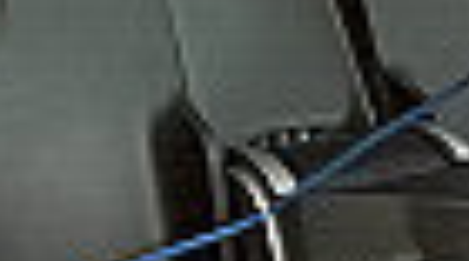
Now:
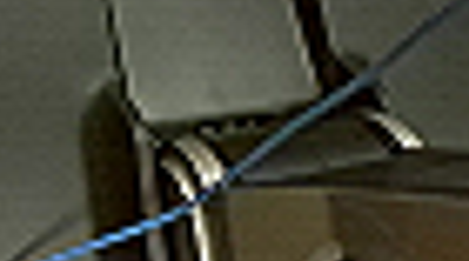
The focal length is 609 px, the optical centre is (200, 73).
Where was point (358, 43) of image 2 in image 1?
[405, 56]
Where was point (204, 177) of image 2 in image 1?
[277, 187]
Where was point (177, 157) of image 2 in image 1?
[249, 168]
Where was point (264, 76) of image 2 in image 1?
[316, 88]
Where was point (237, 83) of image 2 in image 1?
[291, 95]
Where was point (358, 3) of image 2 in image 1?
[404, 17]
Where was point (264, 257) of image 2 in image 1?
out of view
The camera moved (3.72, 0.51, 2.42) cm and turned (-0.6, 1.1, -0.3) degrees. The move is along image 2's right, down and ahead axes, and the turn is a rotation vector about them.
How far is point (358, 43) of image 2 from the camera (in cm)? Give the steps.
Match in image 1: (405, 56)
Lens distortion: small
With the camera's turn undone = (405, 56) rotated by (0.6, -1.1, 0.3) degrees = (392, 51)
Shift in x = 392 - 358 = 34 px
Pixels from centre = 392 - 200 = 192 px
Depth = (focal length * move right - pixels from centre * move ahead) / shift = (609 * 3.72 - 192 * 2.42) / 34 = (2265.48 - 464.64) / 34 = 1800.84 / 34 = 53.0 cm
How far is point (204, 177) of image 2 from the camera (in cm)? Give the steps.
Match in image 1: (277, 187)
Lens distortion: small
With the camera's turn undone = (277, 187) rotated by (0.6, -1.1, 0.3) degrees = (264, 181)
Shift in x = 264 - 204 = 60 px
Pixels from centre = 264 - 200 = 64 px
Depth = (focal length * move right - pixels from centre * move ahead) / shift = (609 * 3.72 - 64 * 2.42) / 60 = (2265.48 - 154.88) / 60 = 2110.6 / 60 = 35.2 cm
